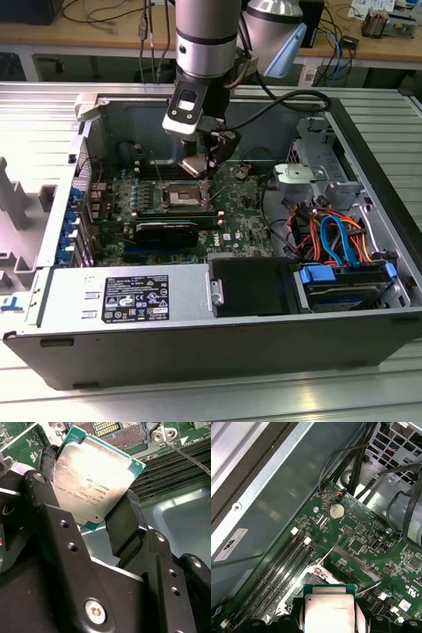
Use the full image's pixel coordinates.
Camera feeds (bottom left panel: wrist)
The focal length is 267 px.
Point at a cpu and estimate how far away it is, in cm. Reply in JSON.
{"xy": [93, 483], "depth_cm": 14.5}
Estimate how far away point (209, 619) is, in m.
0.094
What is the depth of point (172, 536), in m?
0.220
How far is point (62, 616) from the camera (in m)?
0.064
